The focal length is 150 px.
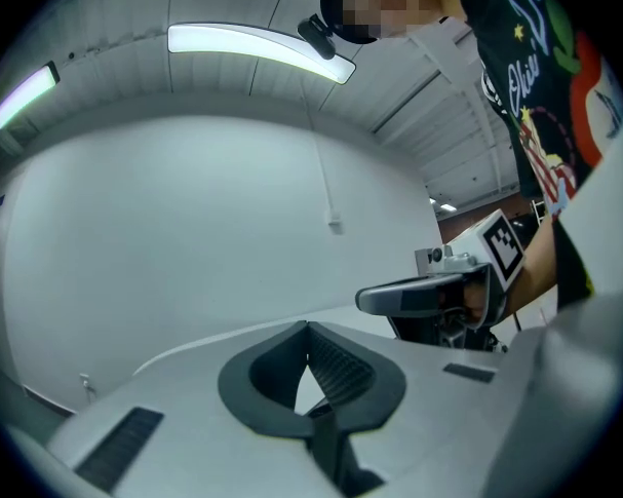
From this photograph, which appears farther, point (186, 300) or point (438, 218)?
point (438, 218)

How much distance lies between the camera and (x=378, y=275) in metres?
1.184

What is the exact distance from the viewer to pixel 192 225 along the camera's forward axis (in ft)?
2.276

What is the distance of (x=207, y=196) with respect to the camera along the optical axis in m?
0.751

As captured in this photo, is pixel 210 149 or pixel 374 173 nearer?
pixel 210 149

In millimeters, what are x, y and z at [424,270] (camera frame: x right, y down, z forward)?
(1169, 229, 1405)

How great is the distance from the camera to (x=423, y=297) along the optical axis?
0.123 m

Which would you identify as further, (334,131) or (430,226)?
(430,226)

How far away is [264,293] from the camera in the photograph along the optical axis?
796 mm

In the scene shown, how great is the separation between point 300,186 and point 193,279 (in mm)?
867

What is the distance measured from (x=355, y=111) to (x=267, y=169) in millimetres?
1356

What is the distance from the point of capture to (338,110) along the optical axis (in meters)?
1.335

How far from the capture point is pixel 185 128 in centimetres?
72.5

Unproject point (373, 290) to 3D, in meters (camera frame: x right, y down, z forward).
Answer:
(0.061, 0.041, 0.147)

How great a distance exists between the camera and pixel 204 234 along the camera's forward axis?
71.6cm

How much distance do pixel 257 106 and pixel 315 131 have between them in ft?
1.898

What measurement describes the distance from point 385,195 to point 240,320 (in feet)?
5.318

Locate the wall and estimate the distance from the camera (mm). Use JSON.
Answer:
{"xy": [183, 239], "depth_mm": 663}
